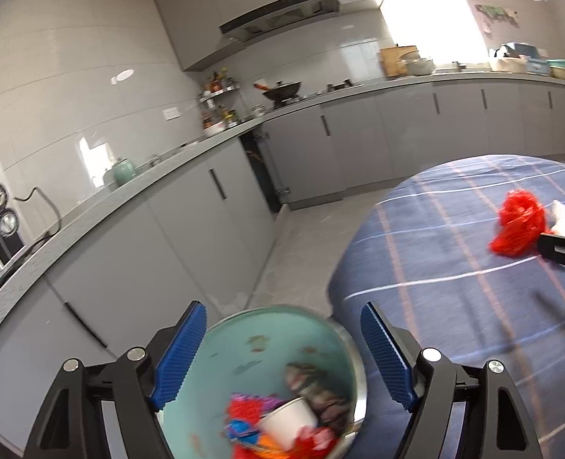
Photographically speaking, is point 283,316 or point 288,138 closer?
point 283,316

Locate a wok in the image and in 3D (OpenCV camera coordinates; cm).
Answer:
(282, 86), at (-0.2, -106.4, 163.6)

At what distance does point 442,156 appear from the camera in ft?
4.87

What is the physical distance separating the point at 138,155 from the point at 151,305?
1079 mm

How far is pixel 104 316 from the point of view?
0.47 m

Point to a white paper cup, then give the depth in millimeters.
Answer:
(288, 422), 218 millimeters

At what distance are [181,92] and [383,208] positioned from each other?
2.02 meters

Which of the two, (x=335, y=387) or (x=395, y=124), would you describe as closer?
(x=335, y=387)

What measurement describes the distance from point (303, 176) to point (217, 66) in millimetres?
1399

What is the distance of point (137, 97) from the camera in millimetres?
1288

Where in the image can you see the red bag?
[517,227]

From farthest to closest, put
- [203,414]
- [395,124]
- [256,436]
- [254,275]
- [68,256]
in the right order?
[395,124]
[254,275]
[68,256]
[203,414]
[256,436]

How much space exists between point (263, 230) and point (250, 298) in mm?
411

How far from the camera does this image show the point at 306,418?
22.9 cm

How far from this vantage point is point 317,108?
5.030 feet

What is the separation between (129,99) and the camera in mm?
1221

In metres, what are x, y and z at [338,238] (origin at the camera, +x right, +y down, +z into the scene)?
(0.328, 0.054, 1.440)

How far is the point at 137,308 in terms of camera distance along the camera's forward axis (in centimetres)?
56.7

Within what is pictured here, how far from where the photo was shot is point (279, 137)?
1.70m

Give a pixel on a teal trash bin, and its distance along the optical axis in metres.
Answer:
(217,346), 0.292 metres

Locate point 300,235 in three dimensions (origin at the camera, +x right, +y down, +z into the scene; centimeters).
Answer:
(11.9, 4.0, 161.0)
